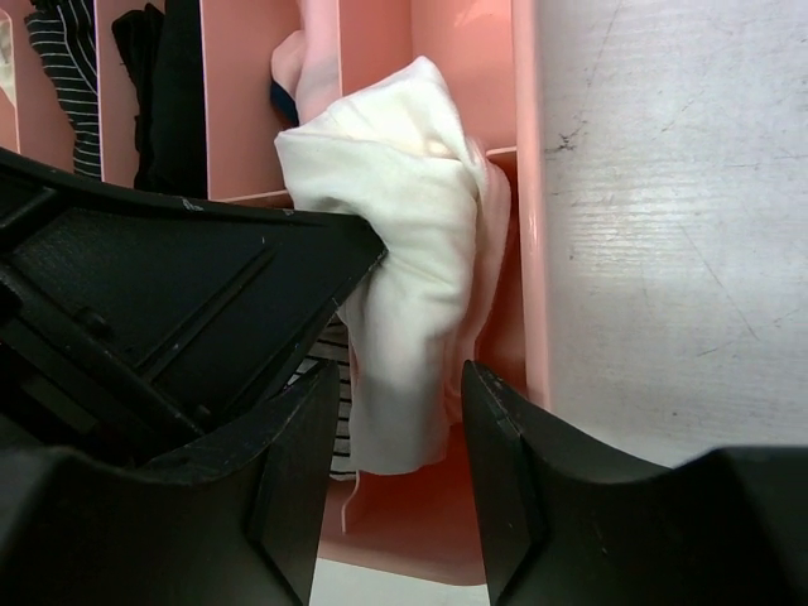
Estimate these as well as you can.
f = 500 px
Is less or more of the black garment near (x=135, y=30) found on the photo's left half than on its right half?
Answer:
more
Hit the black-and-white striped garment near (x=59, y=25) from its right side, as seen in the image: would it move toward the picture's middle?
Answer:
no
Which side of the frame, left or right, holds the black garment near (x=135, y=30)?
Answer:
left
